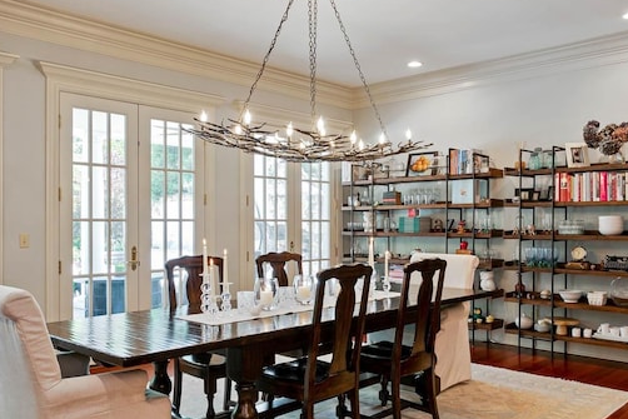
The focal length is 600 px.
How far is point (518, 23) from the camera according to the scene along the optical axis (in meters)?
4.76

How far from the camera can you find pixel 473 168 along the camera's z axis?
580 centimetres

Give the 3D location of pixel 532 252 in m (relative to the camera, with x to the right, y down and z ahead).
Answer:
(1.99, 0.39, 5.42)

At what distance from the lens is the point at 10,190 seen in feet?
14.6

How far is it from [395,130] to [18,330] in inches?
205

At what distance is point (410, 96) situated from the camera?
6654mm

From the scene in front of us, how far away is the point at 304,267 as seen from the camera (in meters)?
6.66

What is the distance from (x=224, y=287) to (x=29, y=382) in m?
1.26

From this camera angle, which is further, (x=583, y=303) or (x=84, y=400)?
(x=583, y=303)

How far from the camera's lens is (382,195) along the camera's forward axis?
274 inches

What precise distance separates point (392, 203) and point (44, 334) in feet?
15.6

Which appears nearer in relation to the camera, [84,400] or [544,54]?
[84,400]

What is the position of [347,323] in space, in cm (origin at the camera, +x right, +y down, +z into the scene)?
(17, 59, 308)

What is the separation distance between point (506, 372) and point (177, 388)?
2.58 meters

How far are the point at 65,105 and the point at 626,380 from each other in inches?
190

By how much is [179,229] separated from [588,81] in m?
3.94

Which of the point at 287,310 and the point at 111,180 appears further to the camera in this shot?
the point at 111,180

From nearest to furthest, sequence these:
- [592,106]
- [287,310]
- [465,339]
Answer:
[287,310]
[465,339]
[592,106]

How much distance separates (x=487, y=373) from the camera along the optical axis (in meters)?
4.67

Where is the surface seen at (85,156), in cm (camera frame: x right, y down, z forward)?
(-186, -43, 487)

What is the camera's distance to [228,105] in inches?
234

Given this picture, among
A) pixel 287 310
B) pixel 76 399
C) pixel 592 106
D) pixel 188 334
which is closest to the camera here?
pixel 76 399

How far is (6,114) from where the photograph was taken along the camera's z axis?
444 centimetres
